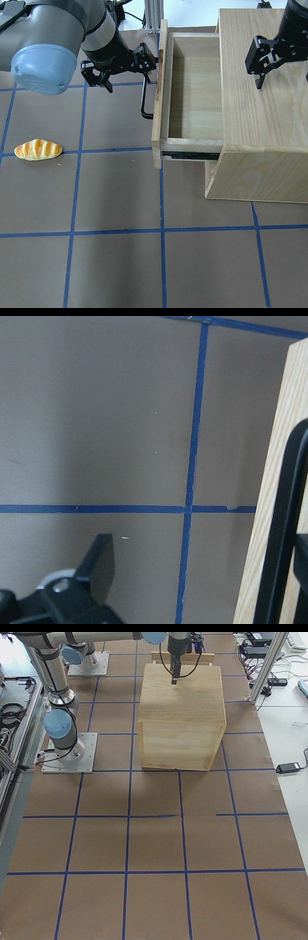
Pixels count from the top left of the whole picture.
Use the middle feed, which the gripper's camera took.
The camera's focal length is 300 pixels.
Taken left-right from the claw, the handle at (291, 528) is located 1.6 inches to the right.
For the jaws to point directly at the handle at (291, 528), the camera frame direction is up.
